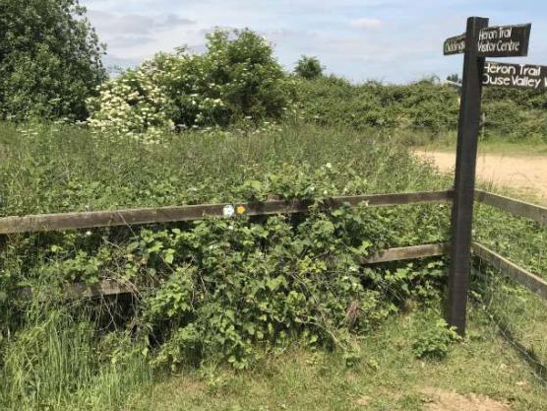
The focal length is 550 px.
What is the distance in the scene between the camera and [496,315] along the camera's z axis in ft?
15.2

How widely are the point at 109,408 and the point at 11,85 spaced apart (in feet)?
39.8

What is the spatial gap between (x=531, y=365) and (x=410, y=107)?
2124 centimetres

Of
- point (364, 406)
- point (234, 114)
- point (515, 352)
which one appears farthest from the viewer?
point (234, 114)

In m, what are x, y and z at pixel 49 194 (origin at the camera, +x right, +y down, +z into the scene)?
(-1.57, -0.08, 3.94)

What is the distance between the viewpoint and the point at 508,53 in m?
3.73

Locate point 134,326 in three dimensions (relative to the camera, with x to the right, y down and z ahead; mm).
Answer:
(-1002, 872, 4021)

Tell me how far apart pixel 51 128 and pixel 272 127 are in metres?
3.50

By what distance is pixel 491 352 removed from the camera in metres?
4.15

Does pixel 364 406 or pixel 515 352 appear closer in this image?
pixel 364 406

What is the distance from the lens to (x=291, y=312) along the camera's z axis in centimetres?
404

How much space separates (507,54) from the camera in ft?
12.3

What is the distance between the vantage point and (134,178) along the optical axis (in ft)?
15.4

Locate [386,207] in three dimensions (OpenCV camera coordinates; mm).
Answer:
(1006, 18, 4890)

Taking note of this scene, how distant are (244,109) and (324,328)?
8.04 metres

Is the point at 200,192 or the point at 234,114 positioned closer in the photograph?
the point at 200,192

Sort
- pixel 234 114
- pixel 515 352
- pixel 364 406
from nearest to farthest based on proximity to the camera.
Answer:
pixel 364 406, pixel 515 352, pixel 234 114

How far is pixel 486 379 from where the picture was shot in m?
3.80

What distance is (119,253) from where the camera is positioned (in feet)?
12.4

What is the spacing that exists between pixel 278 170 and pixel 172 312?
1.79m

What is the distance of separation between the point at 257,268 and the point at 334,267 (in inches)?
26.6

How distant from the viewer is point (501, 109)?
2272 centimetres

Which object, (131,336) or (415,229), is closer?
(131,336)
